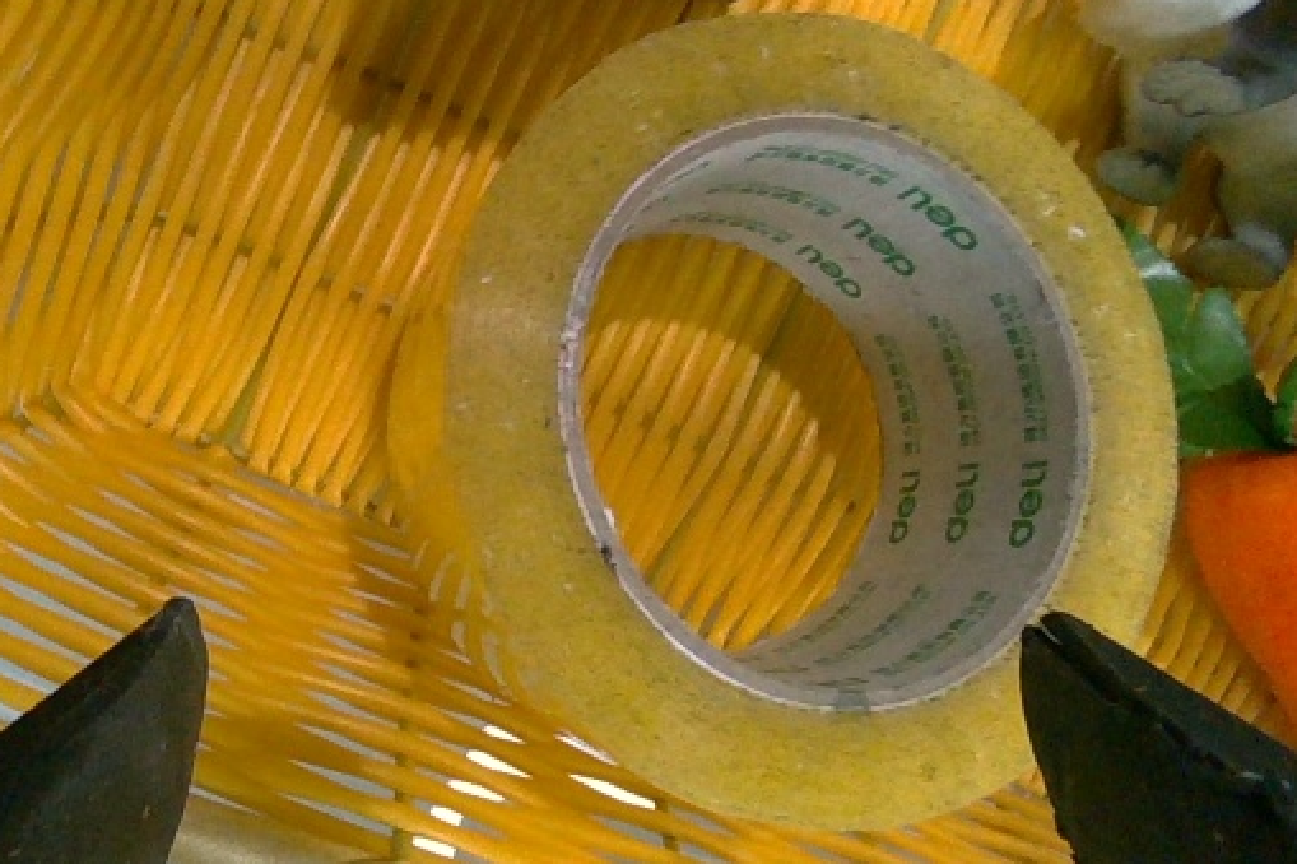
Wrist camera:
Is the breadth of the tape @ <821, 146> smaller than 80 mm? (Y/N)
N.

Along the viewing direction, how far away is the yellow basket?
About 168 mm.

